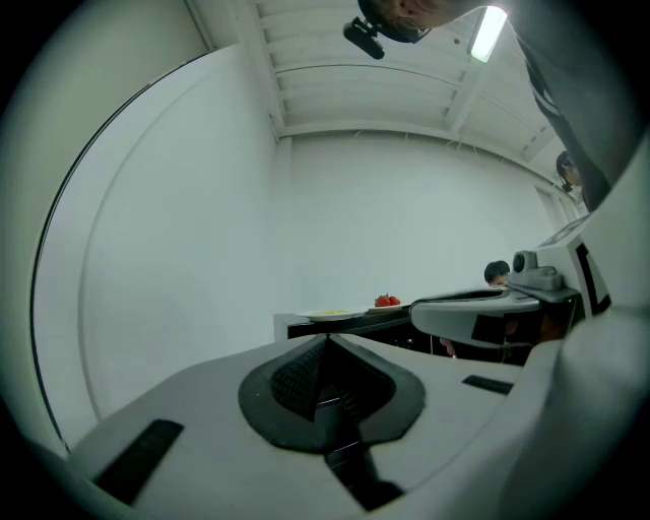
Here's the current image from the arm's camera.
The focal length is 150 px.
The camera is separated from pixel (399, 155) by 127.2 centimetres.
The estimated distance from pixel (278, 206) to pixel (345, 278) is 73.2 centimetres.
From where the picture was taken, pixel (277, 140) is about 125.2 centimetres away.
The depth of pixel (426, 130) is 118.1 centimetres.
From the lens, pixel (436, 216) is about 113.6 centimetres away.
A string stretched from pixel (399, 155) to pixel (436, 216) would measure 70.6 centimetres.
